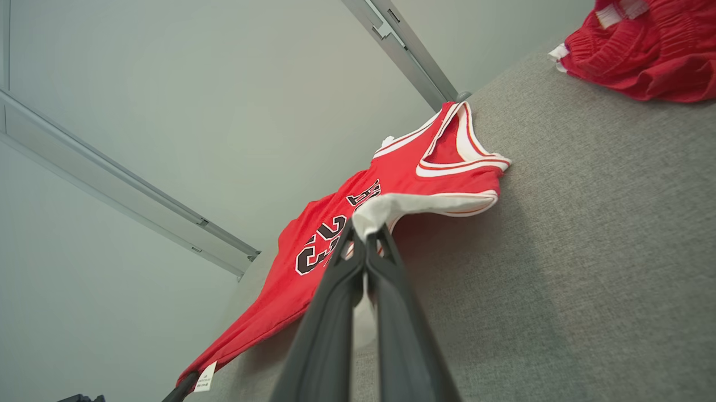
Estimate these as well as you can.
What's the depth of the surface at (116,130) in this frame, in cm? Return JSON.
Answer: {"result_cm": 77}
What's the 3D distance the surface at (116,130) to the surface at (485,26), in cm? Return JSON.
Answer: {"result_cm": 99}
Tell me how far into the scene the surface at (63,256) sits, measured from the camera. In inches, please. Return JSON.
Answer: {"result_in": 28}
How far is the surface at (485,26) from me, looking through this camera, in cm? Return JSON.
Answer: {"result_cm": 56}
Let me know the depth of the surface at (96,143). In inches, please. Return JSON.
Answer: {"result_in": 31}
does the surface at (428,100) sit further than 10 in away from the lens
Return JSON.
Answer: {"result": true}
